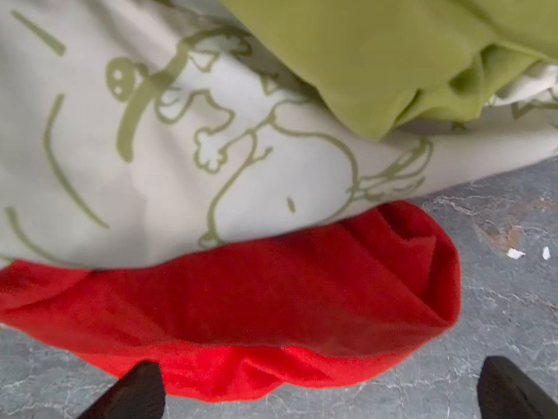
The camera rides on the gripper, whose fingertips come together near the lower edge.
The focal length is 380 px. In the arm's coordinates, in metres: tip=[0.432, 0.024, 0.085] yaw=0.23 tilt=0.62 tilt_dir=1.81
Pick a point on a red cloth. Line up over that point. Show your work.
Red cloth: pixel (310, 308)
Spot straight below the gripper: (320, 348)
Gap right in the picture ≈ -0.003 m
Gap up in the picture ≈ 0.019 m
Picture right, in the arm's axes = (cos(yaw), sin(yaw)) = (cos(0.23), sin(0.23)) = (0.974, 0.228)
Picture up, in the arm's axes = (-sin(yaw), cos(yaw)) = (-0.228, 0.974)
Move = gap right × picture right + gap up × picture up = -0.003 × (0.974, 0.228) + 0.019 × (-0.228, 0.974) = (-0.007, 0.018) m
Goal = tip + move = (0.432, 0.024) + (-0.007, 0.018) = (0.425, 0.042) m
Distance to move = √((-0.007)² + 0.018²) = 0.019 m
Lined up to begin with (within 0.02 m)? 0.019 < 0.02, so yes
